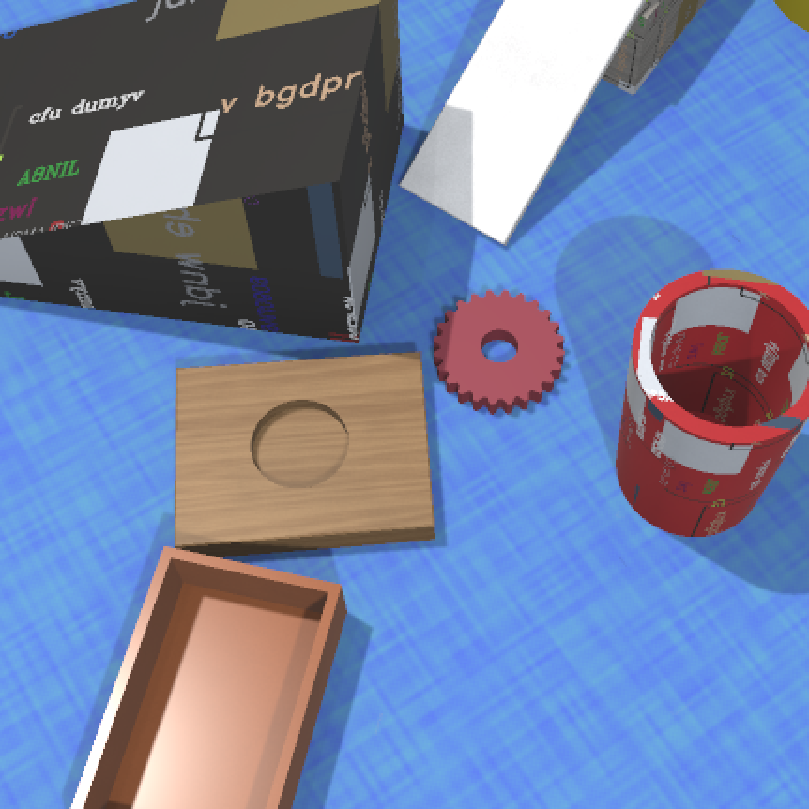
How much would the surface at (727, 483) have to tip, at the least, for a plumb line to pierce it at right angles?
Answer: About 87°.
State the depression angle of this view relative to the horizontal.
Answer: About 64°.
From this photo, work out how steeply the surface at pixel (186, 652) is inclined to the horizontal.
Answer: About 0°.
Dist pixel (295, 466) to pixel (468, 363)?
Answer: About 6.7 cm.
